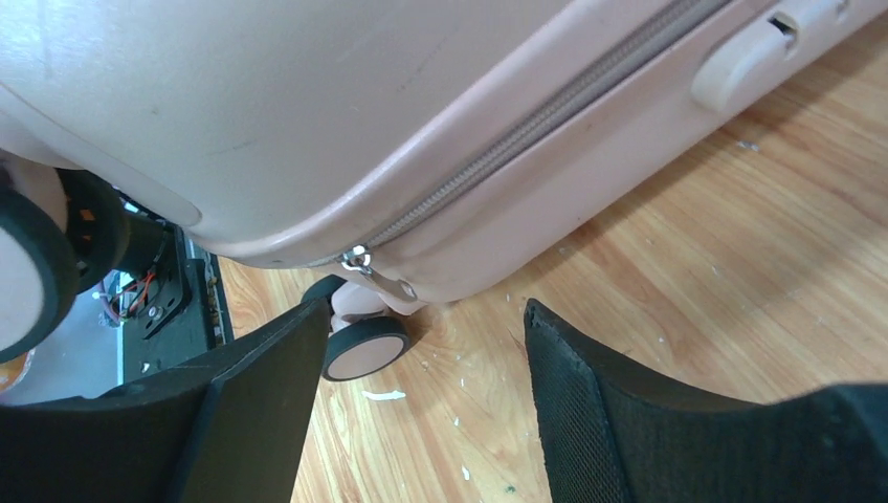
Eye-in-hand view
What is the remaining forward travel for the fingers to reach the zipper located at x=651, y=31 (mm)?
43
What's the straight-line gap from fingertip to the suitcase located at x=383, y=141 (mm)?
58
Is the pointing axis of your fingers within 40 mm of the zipper located at x=651, y=31? Reply YES or NO.
NO
Need the left-right offset of the black twin caster wheel located at x=371, y=343 wrt the fingertips. Answer in mm. Positive means left.
33
How far forward of the tool tip is the black twin caster wheel located at x=371, y=343, along the tool axis (mm)?
41
